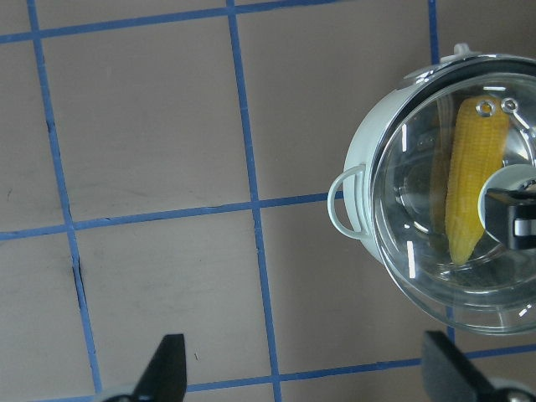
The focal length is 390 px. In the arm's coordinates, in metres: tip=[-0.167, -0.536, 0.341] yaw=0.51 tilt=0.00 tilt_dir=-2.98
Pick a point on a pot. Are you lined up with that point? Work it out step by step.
Pot: pixel (357, 180)
Where the gripper would land: (280, 219)
Error right in the picture ≈ 0.074 m
Error up in the picture ≈ 0.055 m
Picture right, in the arm's axes = (cos(yaw), sin(yaw)) = (cos(0.51), sin(0.51)) = (0.873, 0.488)
Picture up, in the arm's axes = (-sin(yaw), cos(yaw)) = (-0.488, 0.873)
Move = error right × picture right + error up × picture up = 0.074 × (0.873, 0.488) + 0.055 × (-0.488, 0.873) = (0.038, 0.084) m
Target = tip + move = (-0.167, -0.536) + (0.038, 0.084) = (-0.129, -0.452) m
Distance to move = √(0.038² + 0.084²) = 0.092 m
Lined up (within 0.02 m)? 0.092 ≥ 0.02, so no
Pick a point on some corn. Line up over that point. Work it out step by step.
Corn: pixel (470, 184)
Where the gripper would land: (280, 219)
Error right in the picture ≈ 0.195 m
Error up in the picture ≈ 0.048 m
Picture right, in the arm's axes = (cos(yaw), sin(yaw)) = (cos(0.51), sin(0.51)) = (0.873, 0.488)
Picture up, in the arm's axes = (-sin(yaw), cos(yaw)) = (-0.488, 0.873)
Move = error right × picture right + error up × picture up = 0.195 × (0.873, 0.488) + 0.048 × (-0.488, 0.873) = (0.147, 0.137) m
Target = tip + move = (-0.167, -0.536) + (0.147, 0.137) = (-0.020, -0.399) m
Distance to move = √(0.147² + 0.137²) = 0.201 m
Already lined up (within 0.02 m)? 0.201 ≥ 0.02, so no
